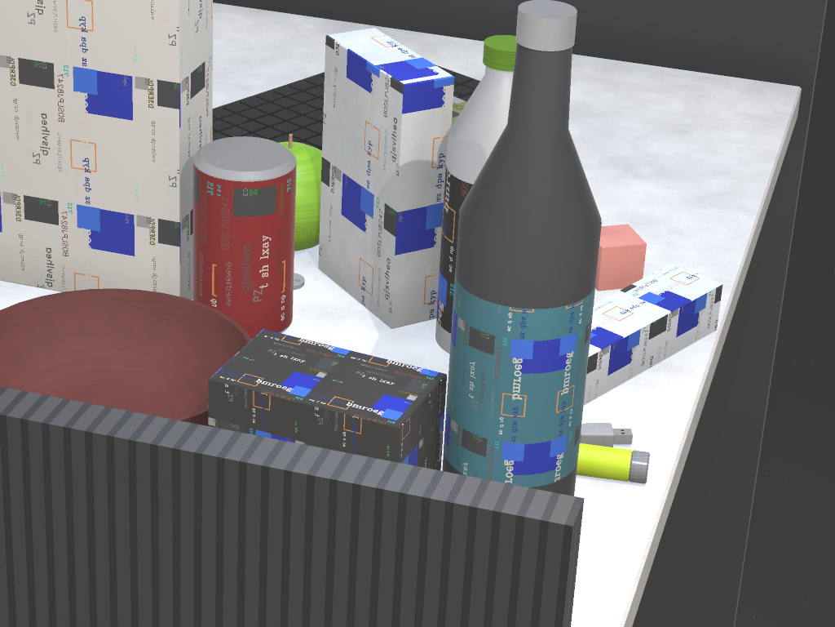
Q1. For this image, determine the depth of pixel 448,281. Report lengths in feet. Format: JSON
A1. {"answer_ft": 4.3}

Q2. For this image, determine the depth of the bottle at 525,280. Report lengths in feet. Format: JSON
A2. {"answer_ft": 3.5}

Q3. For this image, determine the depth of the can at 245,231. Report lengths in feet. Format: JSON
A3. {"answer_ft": 4.3}

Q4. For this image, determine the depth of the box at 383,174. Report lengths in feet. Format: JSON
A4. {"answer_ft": 4.4}

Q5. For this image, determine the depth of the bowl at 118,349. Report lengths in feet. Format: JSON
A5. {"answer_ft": 4.2}

